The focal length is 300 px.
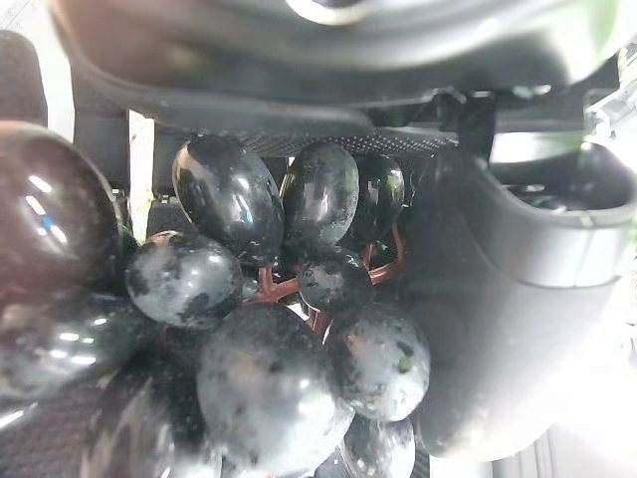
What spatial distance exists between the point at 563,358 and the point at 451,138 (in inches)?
1.94

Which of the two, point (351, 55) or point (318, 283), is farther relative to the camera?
point (318, 283)

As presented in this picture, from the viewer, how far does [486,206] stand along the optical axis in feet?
0.169

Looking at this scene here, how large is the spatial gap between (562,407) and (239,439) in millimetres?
66

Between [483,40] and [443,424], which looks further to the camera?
[443,424]

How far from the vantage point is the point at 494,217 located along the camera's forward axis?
0.051m

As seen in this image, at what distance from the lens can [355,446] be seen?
7.4 cm

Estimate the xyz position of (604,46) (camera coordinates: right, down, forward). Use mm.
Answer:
(37, -28, 42)

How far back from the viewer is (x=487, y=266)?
0.054 meters

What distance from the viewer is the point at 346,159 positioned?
7.7 centimetres

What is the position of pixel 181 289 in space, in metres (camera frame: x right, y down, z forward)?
(-0.031, 0.008, 0.060)

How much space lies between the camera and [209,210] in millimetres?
66

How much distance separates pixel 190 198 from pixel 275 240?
0.021 metres

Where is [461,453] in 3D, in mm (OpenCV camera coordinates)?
(28, 47, 69)

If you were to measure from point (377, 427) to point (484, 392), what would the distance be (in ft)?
0.088

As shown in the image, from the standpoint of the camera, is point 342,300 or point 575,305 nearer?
point 575,305

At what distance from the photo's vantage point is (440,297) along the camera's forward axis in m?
0.064

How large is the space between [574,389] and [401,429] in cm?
3.8

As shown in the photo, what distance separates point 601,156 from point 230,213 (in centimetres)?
7.4

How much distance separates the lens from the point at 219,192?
65 mm

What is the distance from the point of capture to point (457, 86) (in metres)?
0.050
